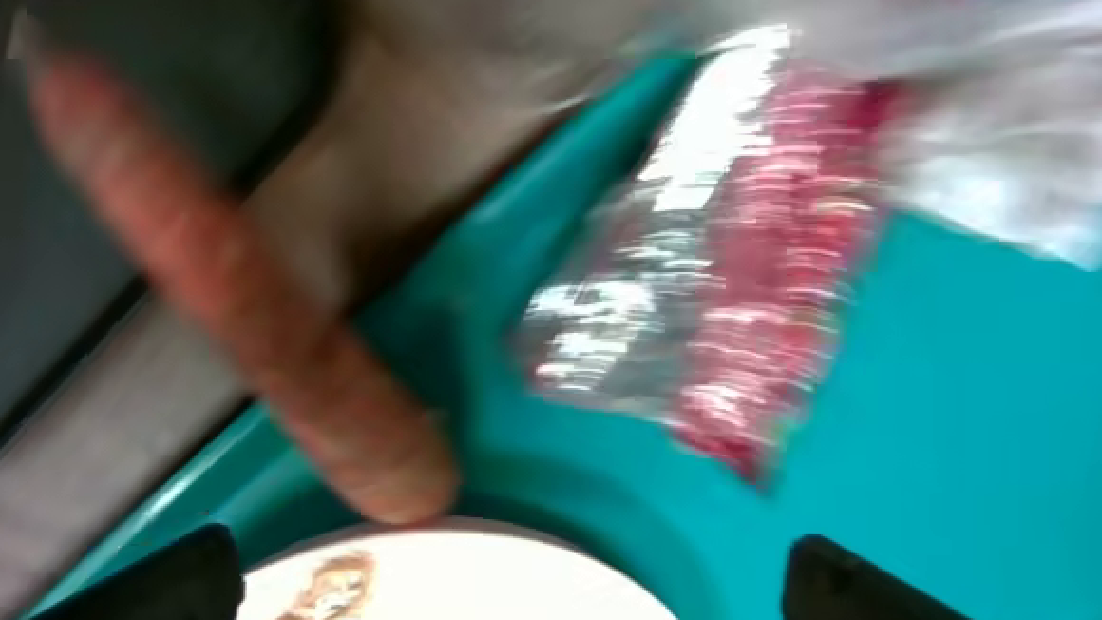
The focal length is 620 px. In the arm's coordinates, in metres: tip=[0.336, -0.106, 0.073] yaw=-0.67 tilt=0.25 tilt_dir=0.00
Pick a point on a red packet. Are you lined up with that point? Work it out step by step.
Red packet: at (770, 284)
Going straight down, the gripper lands at: (455, 379)
Gap right in the picture ≈ 0.071 m
Gap up in the picture ≈ 0.032 m
Picture right, in the arm's axes = (cos(yaw), sin(yaw)) = (cos(-0.67), sin(-0.67)) = (0.784, -0.621)
Picture up, in the arm's axes = (-sin(yaw), cos(yaw)) = (0.621, 0.784)
Move = gap right × picture right + gap up × picture up = 0.071 × (0.784, -0.621) + 0.032 × (0.621, 0.784) = (0.076, -0.019) m
Goal = tip + move = (0.336, -0.106) + (0.076, -0.019) = (0.412, -0.125) m
Distance to move = √(0.076² + (-0.019)²) = 0.078 m
Lined up (within 0.02 m)? 0.078 ≥ 0.02, so no
